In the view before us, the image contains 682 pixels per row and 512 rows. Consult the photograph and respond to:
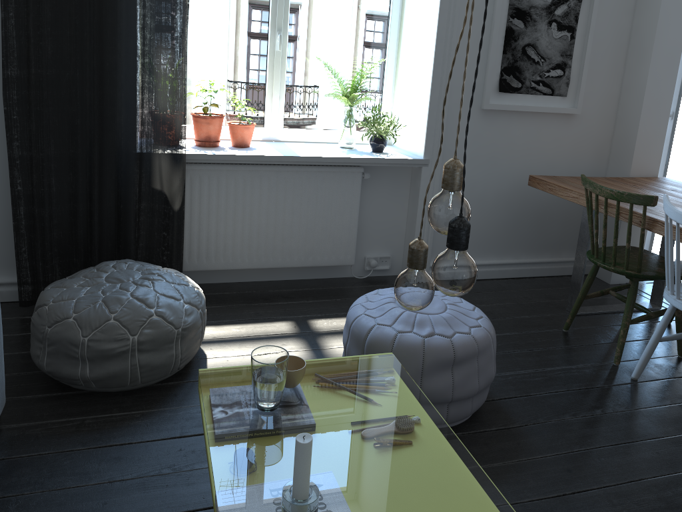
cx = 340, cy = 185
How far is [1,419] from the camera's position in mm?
2019

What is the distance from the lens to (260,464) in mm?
10220

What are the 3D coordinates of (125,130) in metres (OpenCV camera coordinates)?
(-1.01, -0.26, 2.76)

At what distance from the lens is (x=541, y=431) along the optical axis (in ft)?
7.17

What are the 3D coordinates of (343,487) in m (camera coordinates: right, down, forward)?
(0.05, 4.98, 9.69)

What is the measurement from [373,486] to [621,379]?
315 inches

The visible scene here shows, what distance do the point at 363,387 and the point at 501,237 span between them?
271 inches

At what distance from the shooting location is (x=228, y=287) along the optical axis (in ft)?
10.8

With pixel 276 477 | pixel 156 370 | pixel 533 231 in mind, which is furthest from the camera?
pixel 276 477

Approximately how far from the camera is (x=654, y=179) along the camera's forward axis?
3.66 meters

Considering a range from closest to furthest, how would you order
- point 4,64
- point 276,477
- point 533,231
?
point 4,64 → point 533,231 → point 276,477

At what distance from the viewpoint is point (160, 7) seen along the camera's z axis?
2708mm

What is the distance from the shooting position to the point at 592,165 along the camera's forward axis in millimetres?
3808

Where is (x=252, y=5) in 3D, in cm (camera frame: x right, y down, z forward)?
(-51, -105, 342)

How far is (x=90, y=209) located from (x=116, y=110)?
0.49m

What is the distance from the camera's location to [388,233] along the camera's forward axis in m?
3.60

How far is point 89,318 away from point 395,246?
196 cm

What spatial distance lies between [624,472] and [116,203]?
241cm

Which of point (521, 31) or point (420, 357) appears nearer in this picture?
point (420, 357)

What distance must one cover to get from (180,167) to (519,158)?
2.03 m

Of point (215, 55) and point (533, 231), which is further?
point (533, 231)

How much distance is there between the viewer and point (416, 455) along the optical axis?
9.28m
